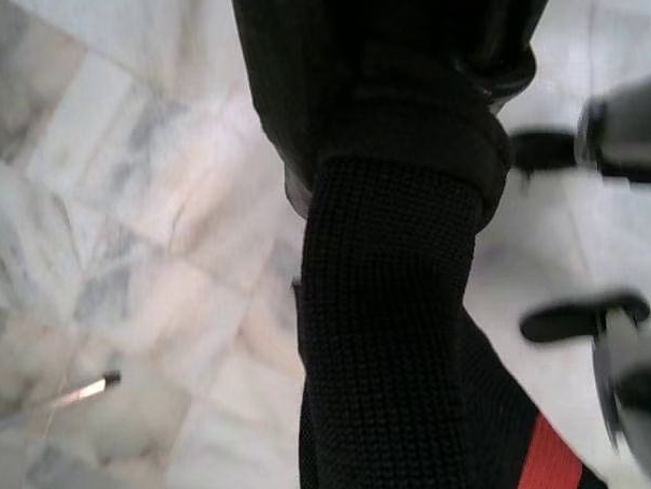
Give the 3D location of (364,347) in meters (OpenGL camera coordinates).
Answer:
(0.006, -0.015, -0.062)

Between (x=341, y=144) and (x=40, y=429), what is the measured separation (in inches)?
47.86

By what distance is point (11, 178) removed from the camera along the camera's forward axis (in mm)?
906

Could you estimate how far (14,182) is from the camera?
90.6 cm

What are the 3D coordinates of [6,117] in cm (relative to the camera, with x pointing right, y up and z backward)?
(-65.8, 26.2, -89.3)

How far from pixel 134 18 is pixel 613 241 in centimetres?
90.3

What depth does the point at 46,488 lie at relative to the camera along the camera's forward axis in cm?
100.5

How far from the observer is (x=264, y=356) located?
2.740ft

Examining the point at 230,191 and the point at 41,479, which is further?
the point at 41,479

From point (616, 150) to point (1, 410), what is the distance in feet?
4.21

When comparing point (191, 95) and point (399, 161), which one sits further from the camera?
point (191, 95)

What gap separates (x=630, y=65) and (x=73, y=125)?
3.195ft

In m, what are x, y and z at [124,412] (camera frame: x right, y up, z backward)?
(-0.440, -0.366, -0.923)

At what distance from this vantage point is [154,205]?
0.84m

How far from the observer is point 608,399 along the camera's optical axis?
0.40 m

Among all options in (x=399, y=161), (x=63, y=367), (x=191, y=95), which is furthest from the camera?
(x=63, y=367)

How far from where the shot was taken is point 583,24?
0.64 m

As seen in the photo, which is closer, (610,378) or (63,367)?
(610,378)

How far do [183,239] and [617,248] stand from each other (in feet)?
2.46

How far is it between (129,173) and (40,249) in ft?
0.93

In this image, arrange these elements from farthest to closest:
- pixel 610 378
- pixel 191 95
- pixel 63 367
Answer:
pixel 63 367, pixel 191 95, pixel 610 378

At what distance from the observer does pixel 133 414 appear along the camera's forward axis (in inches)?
36.18

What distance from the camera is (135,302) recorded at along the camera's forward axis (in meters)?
0.88
